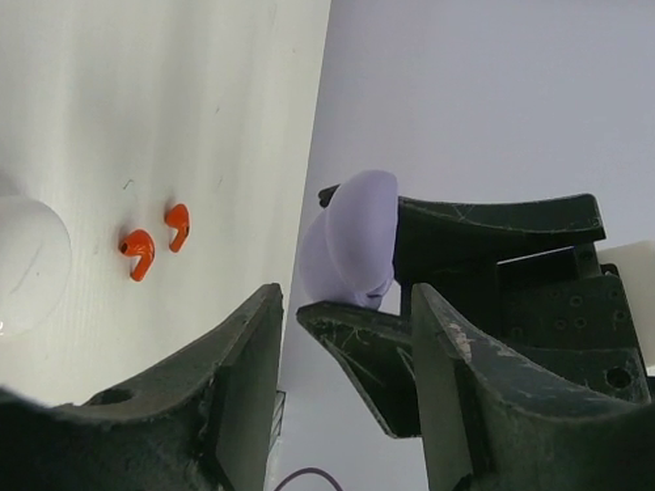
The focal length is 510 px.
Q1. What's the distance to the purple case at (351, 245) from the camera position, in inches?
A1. 6.4 inches.

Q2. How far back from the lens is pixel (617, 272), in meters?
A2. 0.219 meters.

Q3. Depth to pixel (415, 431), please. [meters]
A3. 0.216 meters.

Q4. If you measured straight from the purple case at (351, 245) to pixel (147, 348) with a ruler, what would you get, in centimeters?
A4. 20.8 centimeters.

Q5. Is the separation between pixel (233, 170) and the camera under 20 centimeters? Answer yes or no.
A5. No.

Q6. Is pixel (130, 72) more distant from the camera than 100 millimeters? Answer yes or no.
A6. Yes.

